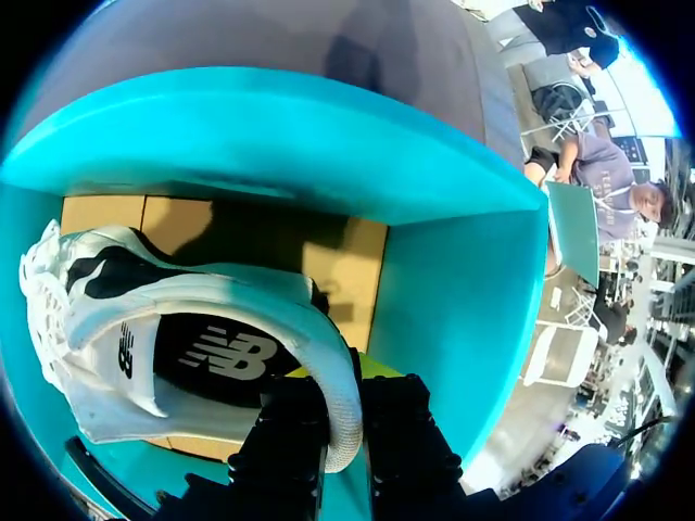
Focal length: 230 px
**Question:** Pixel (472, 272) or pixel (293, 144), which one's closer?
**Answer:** pixel (293, 144)

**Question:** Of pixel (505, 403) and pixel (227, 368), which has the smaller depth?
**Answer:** pixel (505, 403)

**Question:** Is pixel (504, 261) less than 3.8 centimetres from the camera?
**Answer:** nope

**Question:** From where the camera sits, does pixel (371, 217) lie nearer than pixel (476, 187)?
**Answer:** nope

